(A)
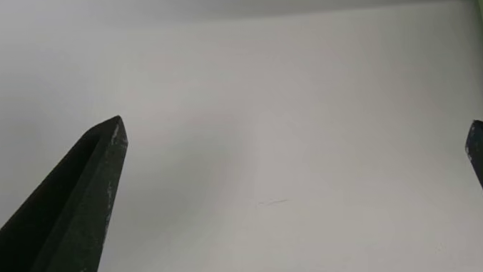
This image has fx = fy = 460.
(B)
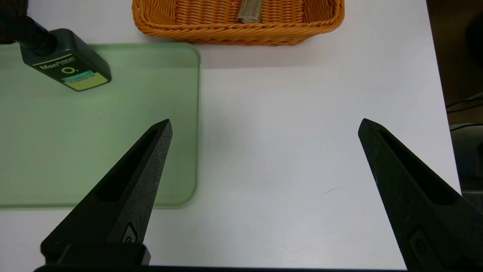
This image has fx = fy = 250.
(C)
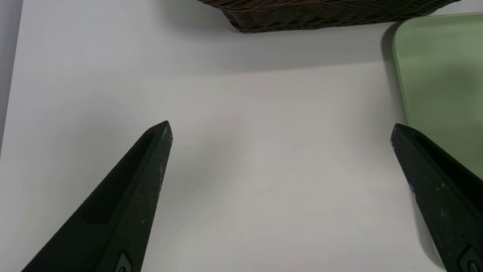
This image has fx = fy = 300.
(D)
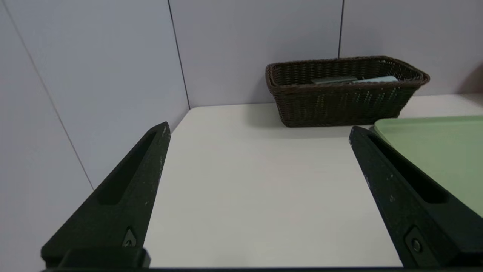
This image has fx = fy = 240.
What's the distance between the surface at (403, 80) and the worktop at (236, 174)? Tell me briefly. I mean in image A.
About 127 mm.
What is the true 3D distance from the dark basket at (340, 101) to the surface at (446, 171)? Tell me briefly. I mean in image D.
approx 198 mm
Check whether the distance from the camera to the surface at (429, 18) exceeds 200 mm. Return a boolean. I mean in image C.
true
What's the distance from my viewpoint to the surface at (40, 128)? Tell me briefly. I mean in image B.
393 mm or so.
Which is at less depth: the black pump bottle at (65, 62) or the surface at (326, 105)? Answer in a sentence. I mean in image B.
The black pump bottle at (65, 62) is closest.
